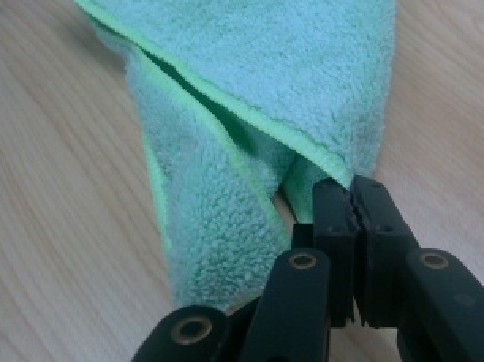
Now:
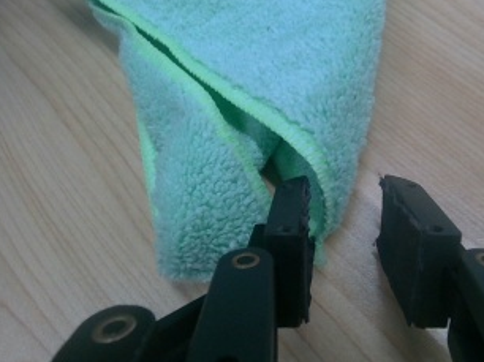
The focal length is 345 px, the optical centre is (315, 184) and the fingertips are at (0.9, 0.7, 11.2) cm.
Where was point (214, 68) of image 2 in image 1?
[226, 89]
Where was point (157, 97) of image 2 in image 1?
[167, 123]
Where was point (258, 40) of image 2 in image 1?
[271, 65]
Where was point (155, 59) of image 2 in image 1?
[165, 84]
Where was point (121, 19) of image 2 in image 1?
[126, 42]
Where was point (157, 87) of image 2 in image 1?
[167, 114]
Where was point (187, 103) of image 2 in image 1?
[200, 133]
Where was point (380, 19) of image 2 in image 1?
[392, 47]
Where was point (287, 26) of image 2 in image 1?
[300, 53]
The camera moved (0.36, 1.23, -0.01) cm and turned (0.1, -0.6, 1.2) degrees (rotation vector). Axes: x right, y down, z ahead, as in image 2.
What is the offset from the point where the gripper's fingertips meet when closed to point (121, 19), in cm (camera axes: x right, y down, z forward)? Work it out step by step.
In image 1: (126, 42)
Lens distortion: small
Corrected for the turn = (126, 42) rotated by (-0.1, 0.6, -1.2) degrees = (128, 47)
Parallax in y = 47 − 19 = 28 px
Pixels from centre = 47 − 184 = -137 px
Depth = (focal length × move down − pixels from centre × move ahead) ÷ parallax = (345 × 1.23 − (-137) × (-0.01)) ÷ 28 = (424.35 − 1.37) ÷ 28 = 422.98 ÷ 28 = 15.1 cm
Right of the camera = (x − centre x) × depth ÷ focal length = (121 − 315) × 15.1 ÷ 345 = -8.5 cm
Down from the camera = (y − centre y) × depth ÷ focal length = (19 − 184) × 15.1 ÷ 345 = -7.2 cm
From the fingertips = (right, down, depth) − fingertips = (-8.5, -7.2, 15.1) − (0.9, 0.7, 11.2) = (-9.4, -7.9, 3.9) cm
Is that point where the fingertips would close? no
